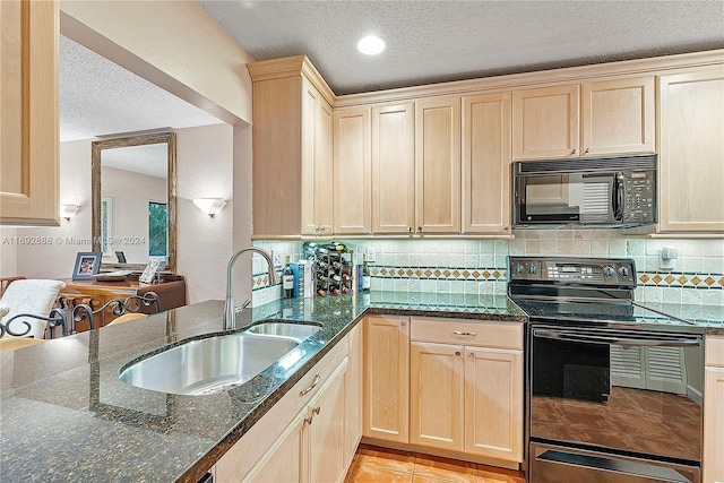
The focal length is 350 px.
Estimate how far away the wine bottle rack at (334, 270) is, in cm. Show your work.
Edges: (334, 244), (334, 294)
Real size ~ 37.1 cm
Size in pixels = 294 - 244 = 50 px
Distance = focal length * real size / size in pixels = 350 * 37.1 / 50 = 259.7 cm
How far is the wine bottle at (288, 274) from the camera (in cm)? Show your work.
Edges: (289, 256), (286, 298)
Real size ~ 29.1 cm
Size in pixels = sqrt((289 - 286)**2 + (298 - 256)**2) = 42 px
Distance = focal length * real size / size in pixels = 350 * 29.1 / 42 = 242.5 cm
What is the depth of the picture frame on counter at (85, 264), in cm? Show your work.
Edges: (74, 266), (100, 266)
Real size ~ 26.0 cm
Size in pixels = 100 - 74 = 26 px
Distance = focal length * real size / size in pixels = 350 * 26.0 / 26 = 350.0 cm
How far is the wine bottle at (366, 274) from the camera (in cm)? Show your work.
Edges: (366, 253), (366, 291)
Real size ~ 30.5 cm
Size in pixels = 291 - 253 = 38 px
Distance = focal length * real size / size in pixels = 350 * 30.5 / 38 = 280.9 cm
